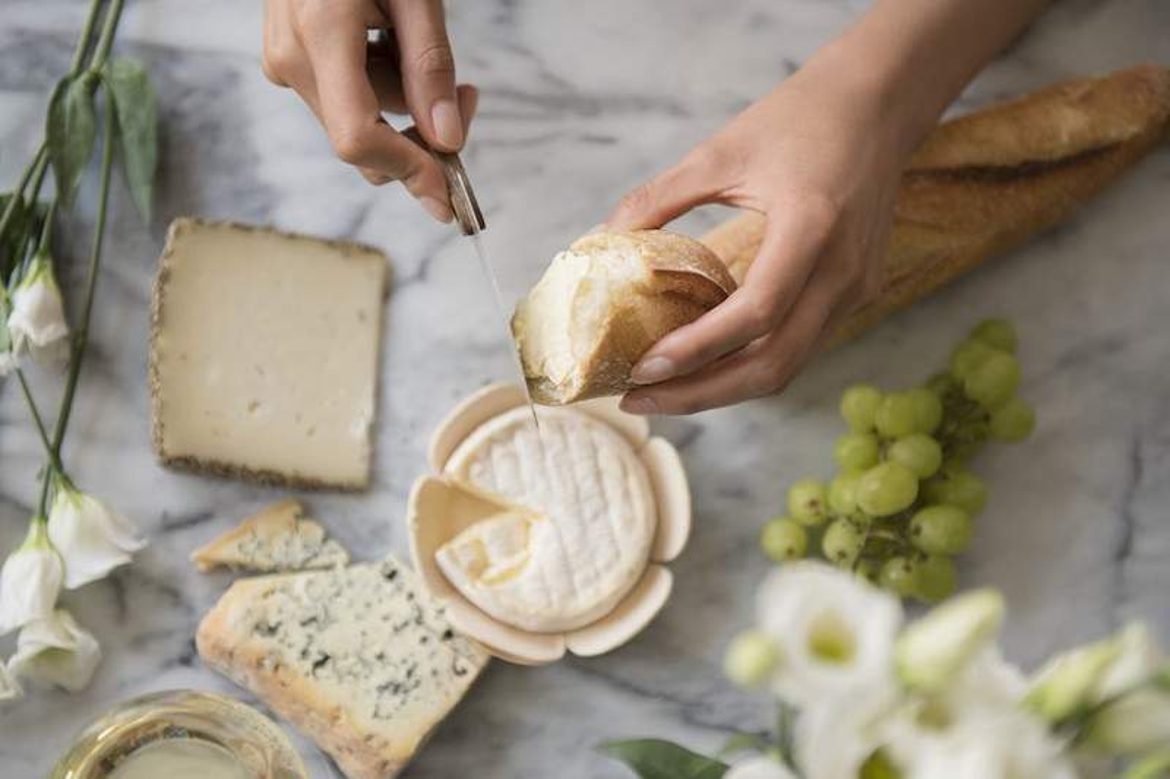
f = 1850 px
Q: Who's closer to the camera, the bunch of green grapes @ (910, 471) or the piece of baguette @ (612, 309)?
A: the piece of baguette
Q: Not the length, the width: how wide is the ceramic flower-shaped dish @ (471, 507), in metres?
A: roughly 0.127 metres
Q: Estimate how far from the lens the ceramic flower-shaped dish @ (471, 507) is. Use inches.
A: roughly 35.1 inches
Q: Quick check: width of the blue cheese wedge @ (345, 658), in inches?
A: roughly 3.7 inches
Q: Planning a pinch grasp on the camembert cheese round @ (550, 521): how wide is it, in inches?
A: roughly 4.2 inches
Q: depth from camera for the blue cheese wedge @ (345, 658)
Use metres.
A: roughly 0.886 metres
